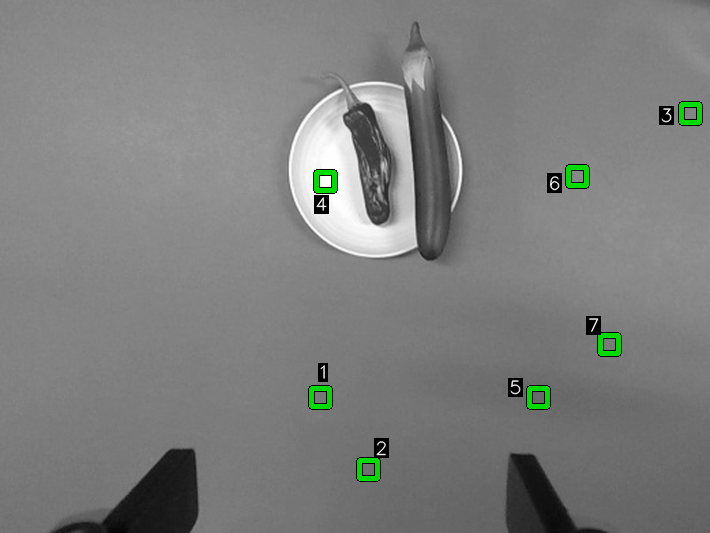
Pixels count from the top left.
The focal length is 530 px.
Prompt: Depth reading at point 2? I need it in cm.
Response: 66.9 centimeters.

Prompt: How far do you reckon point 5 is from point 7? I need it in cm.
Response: 11.2 centimeters.

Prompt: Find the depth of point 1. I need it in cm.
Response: 66.1 centimeters.

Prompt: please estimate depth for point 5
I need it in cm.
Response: 65.5 centimeters.

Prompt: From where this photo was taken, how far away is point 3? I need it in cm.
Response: 62.0 centimeters.

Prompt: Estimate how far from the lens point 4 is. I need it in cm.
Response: 63.1 centimeters.

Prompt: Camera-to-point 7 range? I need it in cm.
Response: 64.7 centimeters.

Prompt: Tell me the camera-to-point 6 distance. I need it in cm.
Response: 63.0 centimeters.

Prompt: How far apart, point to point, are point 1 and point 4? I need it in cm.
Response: 26.6 centimeters.

